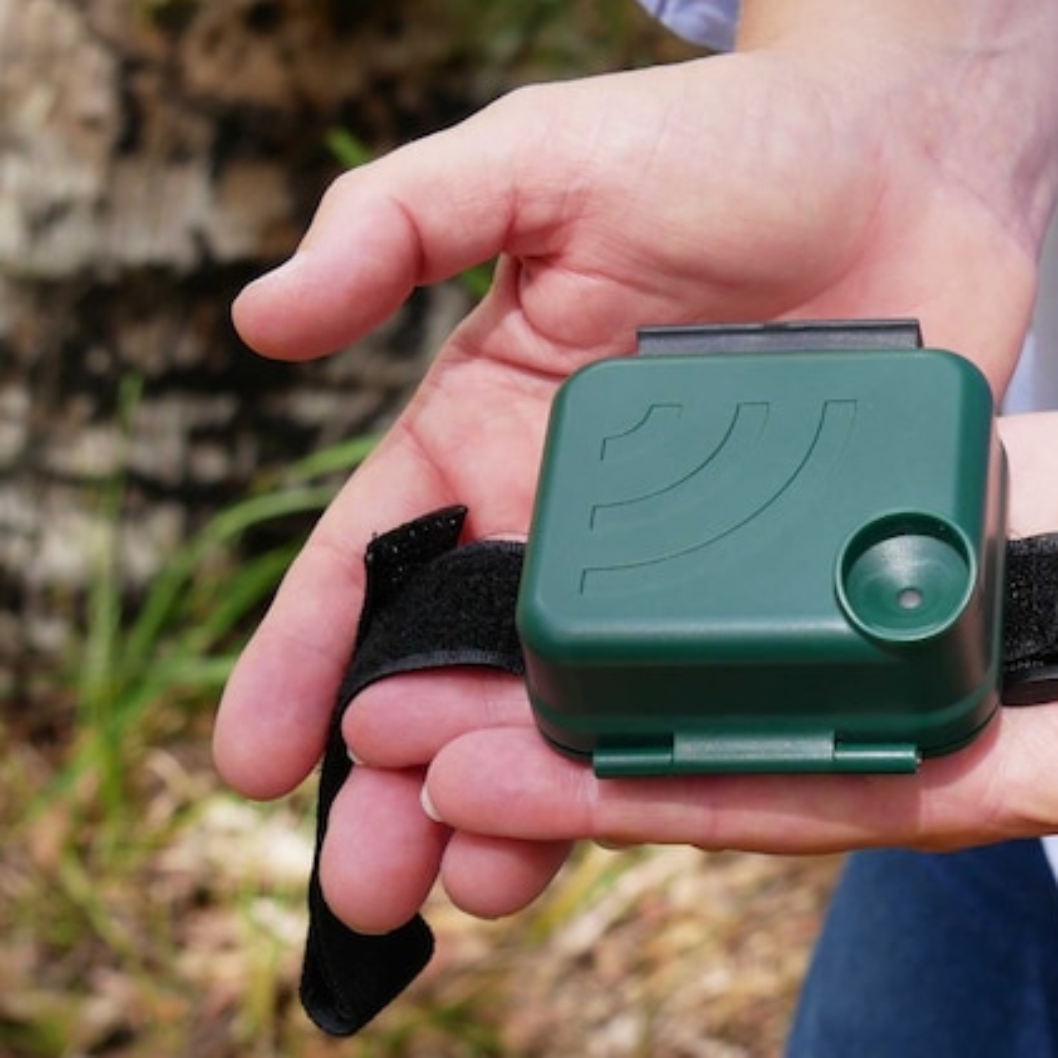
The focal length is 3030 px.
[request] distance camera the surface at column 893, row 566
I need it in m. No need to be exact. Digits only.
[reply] 0.48
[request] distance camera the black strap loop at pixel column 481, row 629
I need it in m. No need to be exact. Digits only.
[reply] 0.50
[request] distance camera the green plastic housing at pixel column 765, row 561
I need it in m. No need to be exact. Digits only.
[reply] 0.48
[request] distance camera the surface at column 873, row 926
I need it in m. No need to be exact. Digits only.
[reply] 0.63
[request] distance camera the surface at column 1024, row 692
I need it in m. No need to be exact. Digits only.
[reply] 0.49
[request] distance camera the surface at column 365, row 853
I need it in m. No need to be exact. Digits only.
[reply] 0.49
